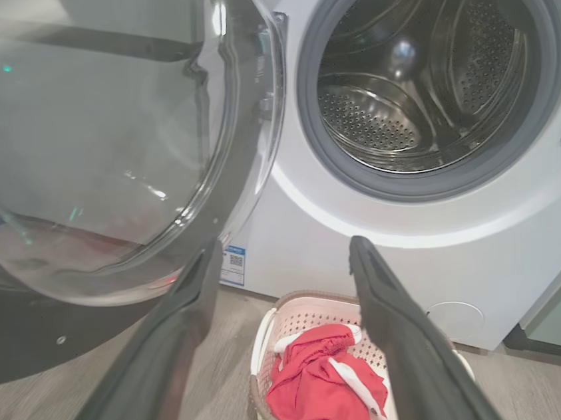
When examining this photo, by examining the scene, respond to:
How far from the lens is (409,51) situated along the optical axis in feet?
2.452

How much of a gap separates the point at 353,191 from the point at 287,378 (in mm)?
311

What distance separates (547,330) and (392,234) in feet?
1.176

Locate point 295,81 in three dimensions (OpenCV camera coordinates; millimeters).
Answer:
(20, -182, 461)

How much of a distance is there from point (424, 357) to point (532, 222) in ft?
1.730

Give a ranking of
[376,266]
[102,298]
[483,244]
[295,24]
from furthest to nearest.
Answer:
1. [483,244]
2. [295,24]
3. [102,298]
4. [376,266]

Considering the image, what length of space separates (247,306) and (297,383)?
25.2 centimetres

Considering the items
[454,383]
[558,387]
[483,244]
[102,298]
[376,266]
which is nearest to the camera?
[454,383]

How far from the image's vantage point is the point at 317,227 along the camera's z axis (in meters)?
0.575

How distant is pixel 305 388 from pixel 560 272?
0.467 m

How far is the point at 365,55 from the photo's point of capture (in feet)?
2.526

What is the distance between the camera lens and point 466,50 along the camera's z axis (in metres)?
0.690

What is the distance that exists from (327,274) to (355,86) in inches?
18.75

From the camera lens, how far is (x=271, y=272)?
26.46 inches

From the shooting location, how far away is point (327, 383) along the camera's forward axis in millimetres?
477

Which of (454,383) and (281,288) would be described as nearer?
(454,383)

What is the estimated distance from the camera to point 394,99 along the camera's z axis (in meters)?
0.806

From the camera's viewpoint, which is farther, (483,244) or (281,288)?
(281,288)

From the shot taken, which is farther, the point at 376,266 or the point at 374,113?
the point at 374,113

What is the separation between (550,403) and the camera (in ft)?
1.930

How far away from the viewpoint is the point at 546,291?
0.557 meters

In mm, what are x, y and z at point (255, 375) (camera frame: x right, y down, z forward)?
(-34, 221, 438)

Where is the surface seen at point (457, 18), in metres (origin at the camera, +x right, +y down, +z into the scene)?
(0.366, -0.399, 0.651)
